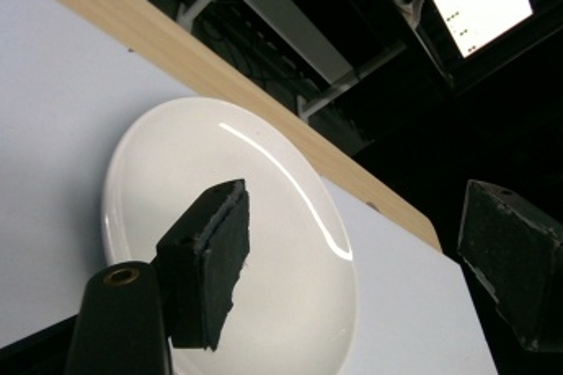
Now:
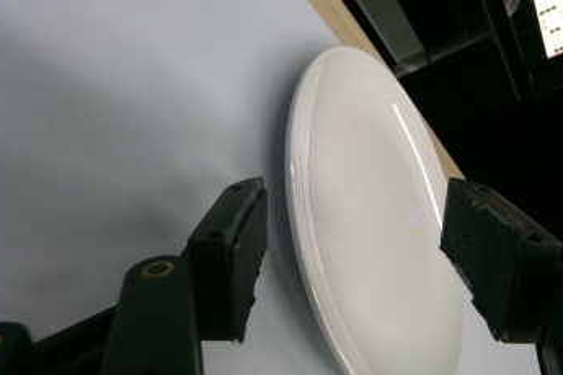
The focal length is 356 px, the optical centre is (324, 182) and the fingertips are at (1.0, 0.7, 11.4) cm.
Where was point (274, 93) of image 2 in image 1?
[103, 144]
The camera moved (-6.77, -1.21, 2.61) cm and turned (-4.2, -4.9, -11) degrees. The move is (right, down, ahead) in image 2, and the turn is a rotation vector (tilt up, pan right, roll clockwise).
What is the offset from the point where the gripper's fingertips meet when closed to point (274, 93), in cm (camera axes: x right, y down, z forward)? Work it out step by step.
Same point in image 1: (103, 144)
Lens distortion: small
Without the rotation = (103, 144) rotated by (4.2, 4.9, 11) degrees = (153, 82)
Parallax in x = 153 - 274 = -121 px
Pixels from centre = 153 - 324 = -171 px
Depth = (focal length * move right - pixels from centre * move ahead) / parallax = (356 * (-6.77) - (-171) * 2.61) / (-121) = (-2410.12 - (-446.31)) / (-121) = -1963.81 / (-121) = 16.2 cm
Right of the camera = (x - centre x) * depth / focal length = (274 - 324) * 16.2 / 356 = -2.3 cm
Down from the camera = (y - centre y) * depth / focal length = (93 - 182) * 16.2 / 356 = -4.0 cm
From the fingertips = (right, down, depth) - fingertips = (-2.3, -4.0, 16.2) - (1.0, 0.7, 11.4) = (-3.3, -4.7, 4.8) cm
Between the fingers? no
